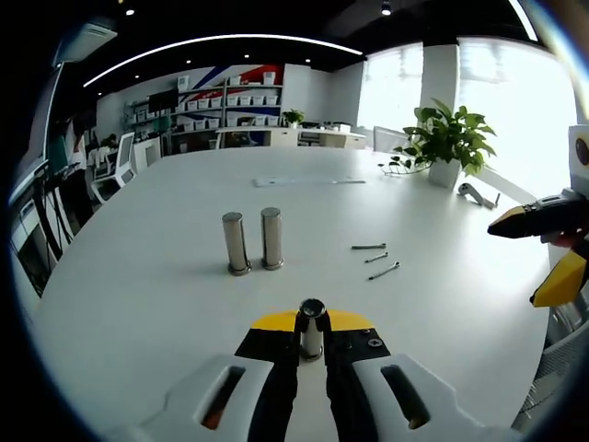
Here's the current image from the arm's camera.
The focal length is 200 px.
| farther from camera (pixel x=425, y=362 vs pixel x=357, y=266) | pixel x=357, y=266 |
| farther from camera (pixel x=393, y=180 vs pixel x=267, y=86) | pixel x=267, y=86 |
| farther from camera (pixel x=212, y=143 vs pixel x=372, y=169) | pixel x=212, y=143 |
